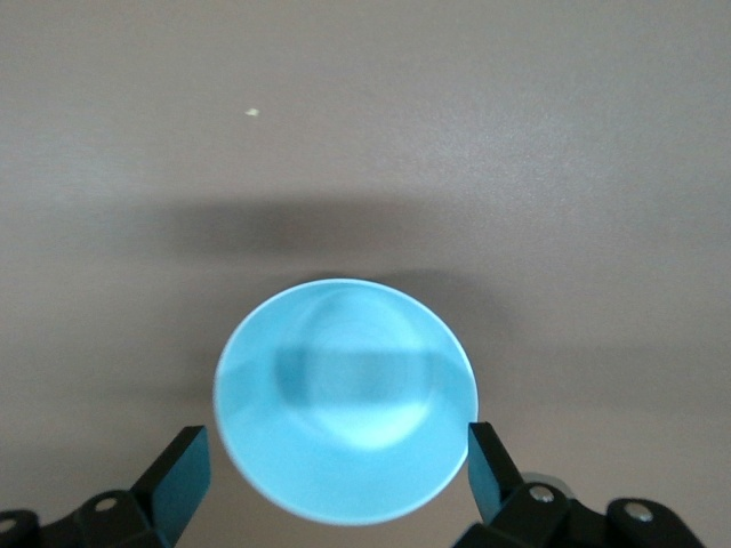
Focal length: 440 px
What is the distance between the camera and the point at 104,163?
9 inches from the camera.
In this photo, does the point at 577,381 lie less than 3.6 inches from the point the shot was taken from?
No
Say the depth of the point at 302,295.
I'd estimate 8 inches.
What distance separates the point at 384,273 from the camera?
Its depth is about 9 inches.
